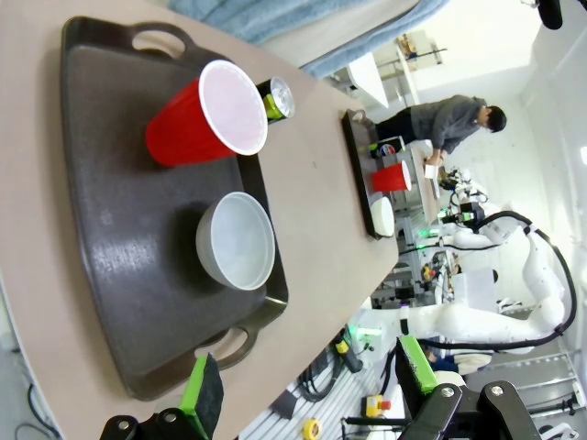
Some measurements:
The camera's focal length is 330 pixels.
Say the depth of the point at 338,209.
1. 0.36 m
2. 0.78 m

2

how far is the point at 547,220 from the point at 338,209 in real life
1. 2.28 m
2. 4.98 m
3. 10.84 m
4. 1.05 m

2

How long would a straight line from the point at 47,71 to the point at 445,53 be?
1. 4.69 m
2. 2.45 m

1

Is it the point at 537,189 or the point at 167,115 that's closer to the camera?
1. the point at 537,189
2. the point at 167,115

2

